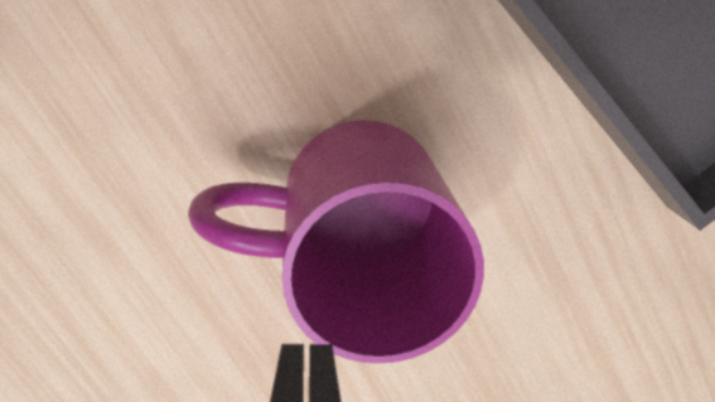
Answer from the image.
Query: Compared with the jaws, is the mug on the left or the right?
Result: right
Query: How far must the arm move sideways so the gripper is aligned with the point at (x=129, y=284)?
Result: 8.5 cm to the left
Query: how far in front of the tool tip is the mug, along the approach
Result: approximately 15.2 cm
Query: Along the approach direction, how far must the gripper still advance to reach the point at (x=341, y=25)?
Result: approximately 15.3 cm
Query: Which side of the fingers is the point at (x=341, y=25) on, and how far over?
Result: 1.2 cm to the right
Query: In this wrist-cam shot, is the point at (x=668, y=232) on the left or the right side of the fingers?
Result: right
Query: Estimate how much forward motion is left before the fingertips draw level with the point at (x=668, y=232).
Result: approximately 15.9 cm
